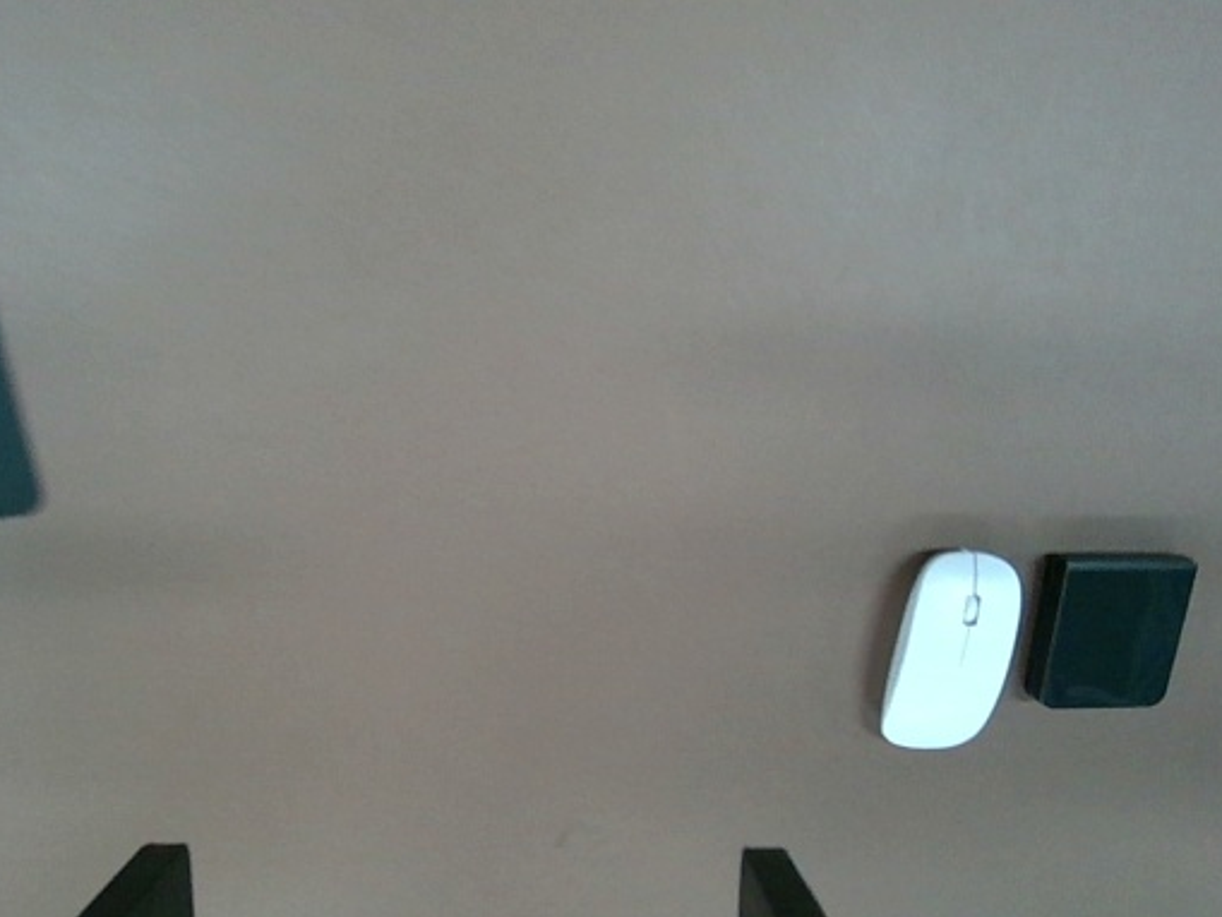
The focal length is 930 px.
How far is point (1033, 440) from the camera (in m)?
0.47
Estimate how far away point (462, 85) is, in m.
0.40
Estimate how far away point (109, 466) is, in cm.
44.2
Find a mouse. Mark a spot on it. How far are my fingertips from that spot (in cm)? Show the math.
Where the fingertips would meet: at (465, 897), depth ≈ 16.4 cm
Mouse: at (961, 620), depth ≈ 46.7 cm
Ahead = object depth - fingertip depth = 46.7 - 16.4 = 30.3 cm
Right of the fingertips ≈ 23.1 cm
Down from the fingertips ≈ -2.5 cm
Total distance = √(ahead² + right² + down²) = √(30.3² + 23.1² + (-2.5)²) = 38.2 cm
